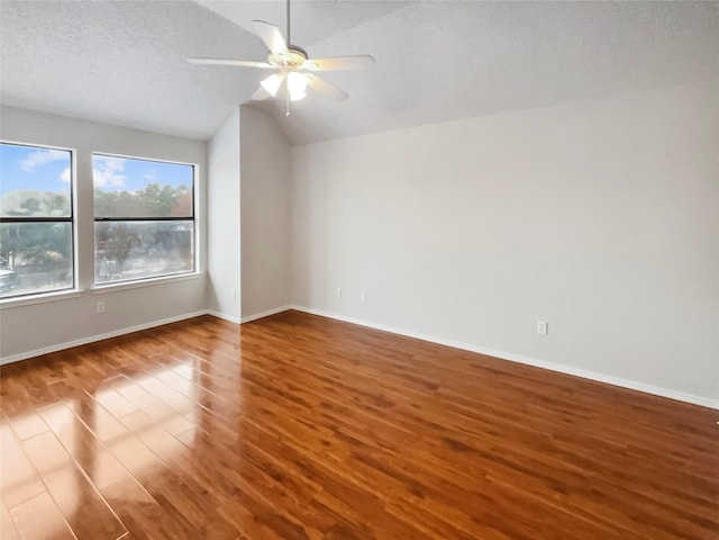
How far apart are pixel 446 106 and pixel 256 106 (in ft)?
7.65

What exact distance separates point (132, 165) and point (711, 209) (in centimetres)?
558

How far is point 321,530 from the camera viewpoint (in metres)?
1.66

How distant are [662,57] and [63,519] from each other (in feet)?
14.7

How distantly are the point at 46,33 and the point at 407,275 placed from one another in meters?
3.80

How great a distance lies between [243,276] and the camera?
470cm

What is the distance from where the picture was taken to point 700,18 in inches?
91.0

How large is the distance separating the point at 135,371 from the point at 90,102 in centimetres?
265

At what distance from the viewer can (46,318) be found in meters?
3.70

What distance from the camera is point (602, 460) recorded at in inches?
84.9

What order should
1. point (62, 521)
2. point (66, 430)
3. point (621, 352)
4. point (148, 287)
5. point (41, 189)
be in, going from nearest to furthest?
1. point (62, 521)
2. point (66, 430)
3. point (621, 352)
4. point (41, 189)
5. point (148, 287)

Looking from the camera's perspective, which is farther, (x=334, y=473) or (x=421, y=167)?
(x=421, y=167)

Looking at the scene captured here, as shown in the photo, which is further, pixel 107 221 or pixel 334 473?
pixel 107 221

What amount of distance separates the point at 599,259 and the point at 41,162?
17.4 feet

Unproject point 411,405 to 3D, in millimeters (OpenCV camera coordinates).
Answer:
(394, 1022, 2783)

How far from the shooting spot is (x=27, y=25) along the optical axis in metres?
2.69

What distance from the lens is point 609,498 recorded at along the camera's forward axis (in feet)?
6.10

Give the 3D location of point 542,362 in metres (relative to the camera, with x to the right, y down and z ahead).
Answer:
(1.72, 0.88, 3.48)

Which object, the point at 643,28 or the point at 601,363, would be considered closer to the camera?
the point at 643,28

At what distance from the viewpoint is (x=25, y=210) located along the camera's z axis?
3555 mm

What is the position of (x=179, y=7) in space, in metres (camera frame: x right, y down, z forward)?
(-1.37, -1.99, 2.80)

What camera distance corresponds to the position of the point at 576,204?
10.5 feet

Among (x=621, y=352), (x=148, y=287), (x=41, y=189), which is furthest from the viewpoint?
(x=148, y=287)
